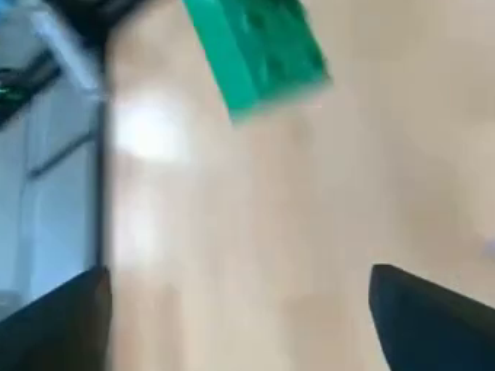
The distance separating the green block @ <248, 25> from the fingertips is 82 millimetres.
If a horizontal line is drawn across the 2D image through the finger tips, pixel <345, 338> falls below it.
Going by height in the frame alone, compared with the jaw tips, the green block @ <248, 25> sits higher.
